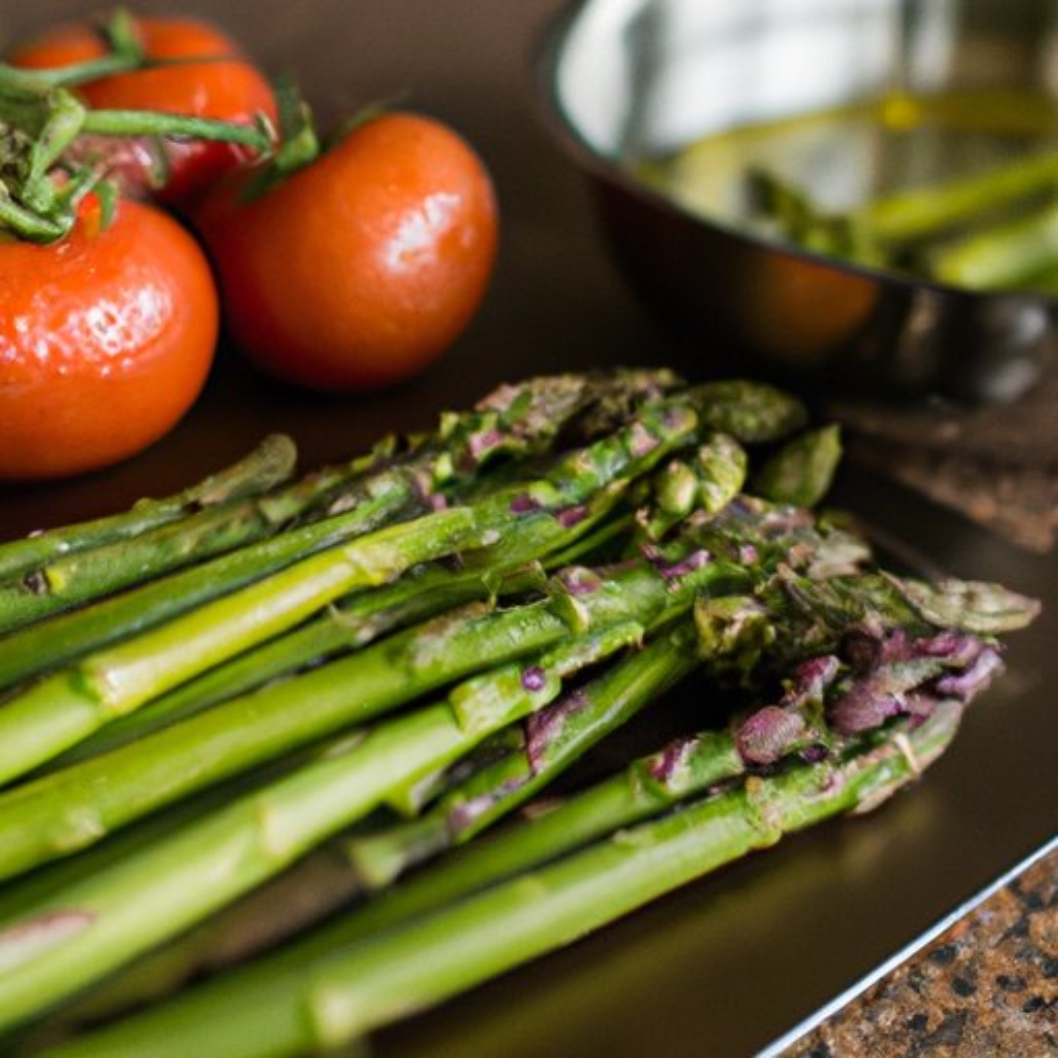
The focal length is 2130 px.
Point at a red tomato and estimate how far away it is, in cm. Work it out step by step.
Position in the image: (358, 255)
Opposite edges: (232, 333), (486, 174)
Size in the image = √((486 − 232)² + (333 − 174)²) = 300 px
Physical size ≈ 6.2 cm
Distance = focal length × physical size / size in the image = 2130 × 6.2 / 300 = 44.0 cm
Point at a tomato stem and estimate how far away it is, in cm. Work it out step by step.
Position in the image: (176, 127)
Opposite edges: (83, 120), (271, 135)
Size in the image = √((271 − 83)² + (135 − 120)²) = 189 px
Physical size ≈ 3.7 cm
Distance = focal length × physical size / size in the image = 2130 × 3.7 / 189 = 41.7 cm
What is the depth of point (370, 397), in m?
0.466
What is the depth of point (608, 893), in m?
0.333
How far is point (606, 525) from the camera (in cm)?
39.2
